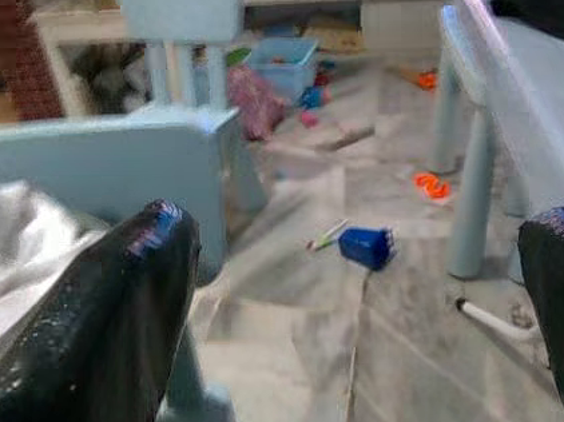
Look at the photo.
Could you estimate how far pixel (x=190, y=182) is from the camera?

around 522 millimeters

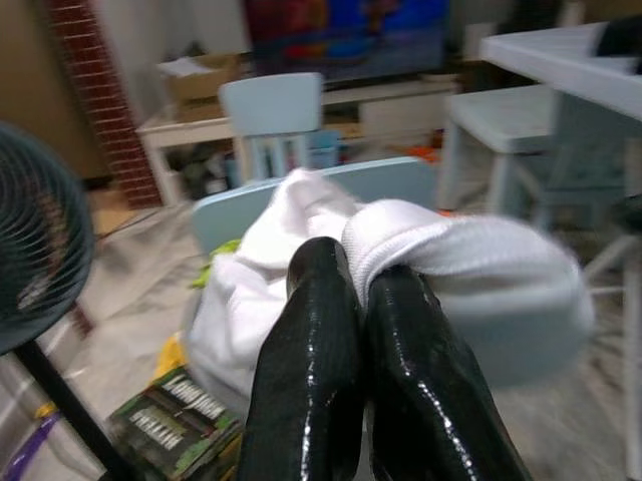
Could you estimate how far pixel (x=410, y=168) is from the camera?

around 616 millimeters

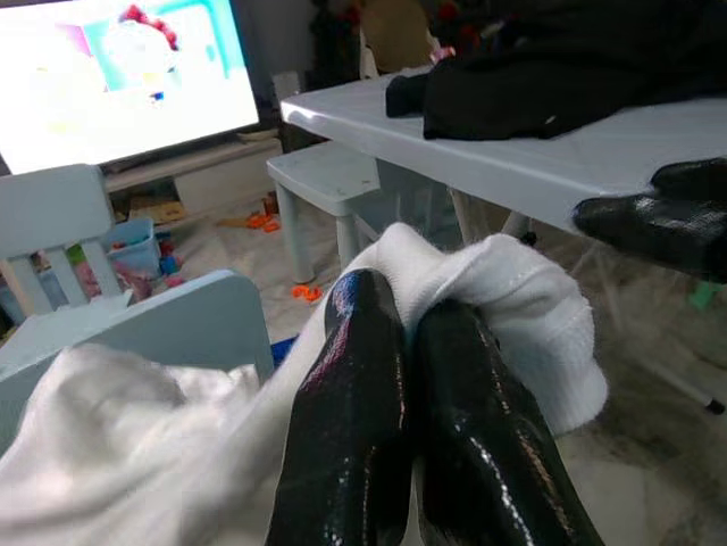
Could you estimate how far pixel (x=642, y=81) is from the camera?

around 509 millimeters

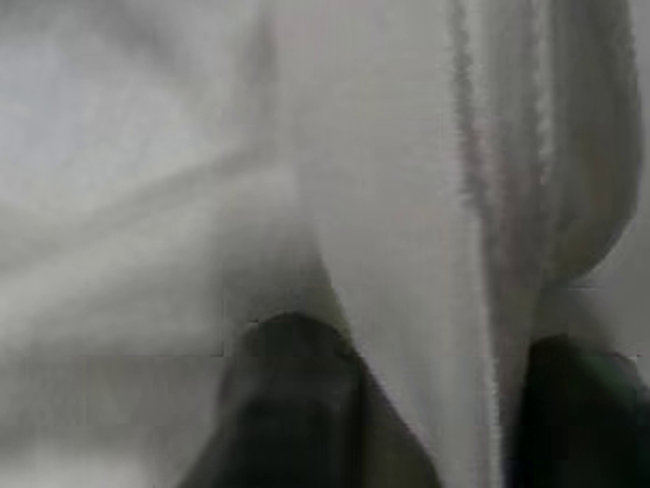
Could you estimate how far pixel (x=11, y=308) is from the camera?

around 99 millimeters

